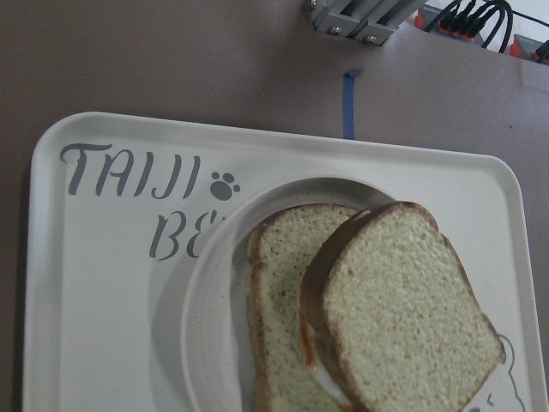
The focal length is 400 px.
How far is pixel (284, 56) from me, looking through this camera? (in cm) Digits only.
29.9
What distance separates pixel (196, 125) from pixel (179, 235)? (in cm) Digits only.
7.1
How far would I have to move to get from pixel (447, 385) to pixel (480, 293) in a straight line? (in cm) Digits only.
12.1
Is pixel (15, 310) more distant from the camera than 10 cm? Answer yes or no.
yes
